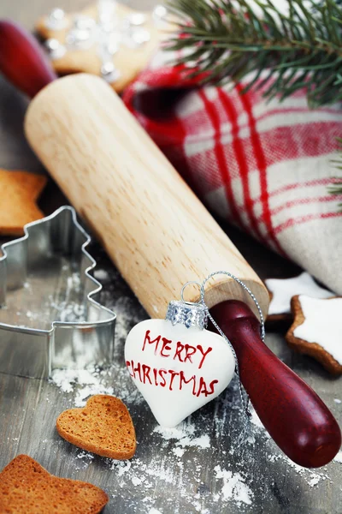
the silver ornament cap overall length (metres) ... 0.019
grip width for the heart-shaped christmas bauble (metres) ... 0.051
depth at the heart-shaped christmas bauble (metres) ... 0.503
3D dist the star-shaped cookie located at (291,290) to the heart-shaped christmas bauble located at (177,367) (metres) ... 0.114
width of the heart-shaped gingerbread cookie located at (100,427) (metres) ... 0.038
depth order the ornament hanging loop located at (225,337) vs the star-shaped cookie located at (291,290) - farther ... star-shaped cookie
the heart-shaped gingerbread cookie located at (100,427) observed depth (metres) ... 0.510
